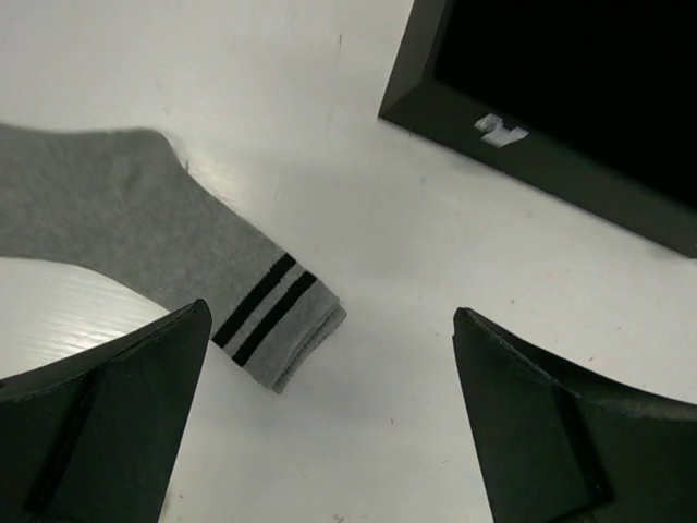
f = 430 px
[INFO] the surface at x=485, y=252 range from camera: 35 cm.
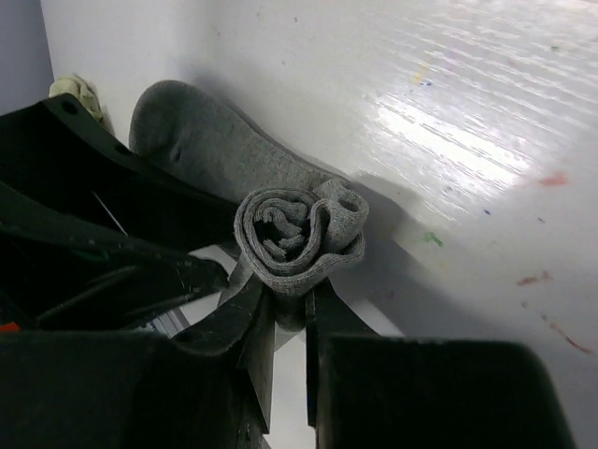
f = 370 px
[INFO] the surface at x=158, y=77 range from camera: 25 cm.
